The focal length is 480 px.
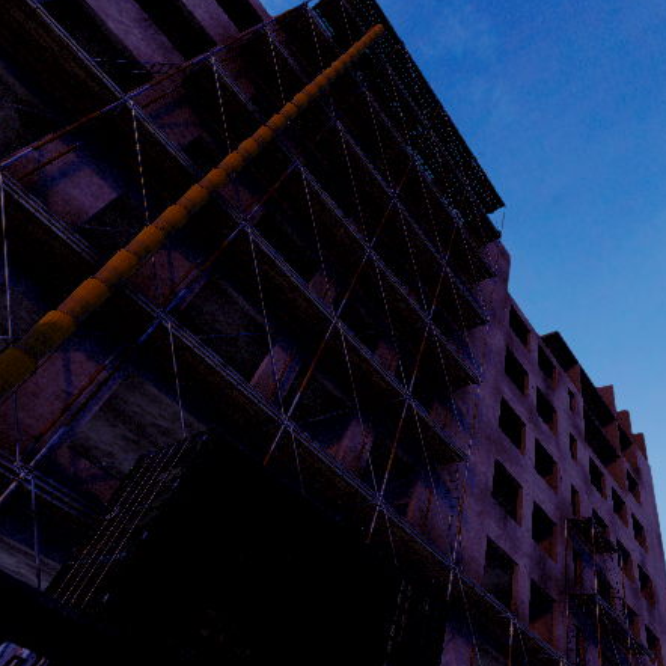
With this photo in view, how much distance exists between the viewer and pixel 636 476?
4007 centimetres

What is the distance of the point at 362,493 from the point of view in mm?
14305

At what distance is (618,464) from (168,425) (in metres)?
38.4

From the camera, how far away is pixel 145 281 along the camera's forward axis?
1319cm

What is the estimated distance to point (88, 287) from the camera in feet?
30.2

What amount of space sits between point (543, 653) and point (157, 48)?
86.7 feet

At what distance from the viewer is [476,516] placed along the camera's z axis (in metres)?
20.6

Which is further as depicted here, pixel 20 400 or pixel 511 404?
pixel 511 404

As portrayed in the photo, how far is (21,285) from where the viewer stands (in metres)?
11.2

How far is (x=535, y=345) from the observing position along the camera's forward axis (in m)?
32.2

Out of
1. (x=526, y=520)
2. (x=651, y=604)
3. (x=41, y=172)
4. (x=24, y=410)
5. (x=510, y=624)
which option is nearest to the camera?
(x=24, y=410)

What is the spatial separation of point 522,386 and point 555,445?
427cm

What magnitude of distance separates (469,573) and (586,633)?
11.5m

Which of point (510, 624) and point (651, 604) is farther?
point (651, 604)

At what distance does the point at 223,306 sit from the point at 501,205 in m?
22.7

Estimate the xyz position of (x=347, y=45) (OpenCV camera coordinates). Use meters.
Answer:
(0.87, -14.81, 24.57)

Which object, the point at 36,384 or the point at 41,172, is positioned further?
the point at 41,172

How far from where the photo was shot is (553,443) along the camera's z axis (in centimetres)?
2916

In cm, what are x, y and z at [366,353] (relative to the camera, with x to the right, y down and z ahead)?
(122, 66, 1596)

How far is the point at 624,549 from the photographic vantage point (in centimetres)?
3278

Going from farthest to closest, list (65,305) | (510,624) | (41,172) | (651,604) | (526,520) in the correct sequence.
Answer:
1. (651,604)
2. (526,520)
3. (510,624)
4. (41,172)
5. (65,305)

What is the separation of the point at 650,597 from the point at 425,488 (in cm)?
2852

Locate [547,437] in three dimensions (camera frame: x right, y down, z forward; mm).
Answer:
(13443, 6488, 28770)
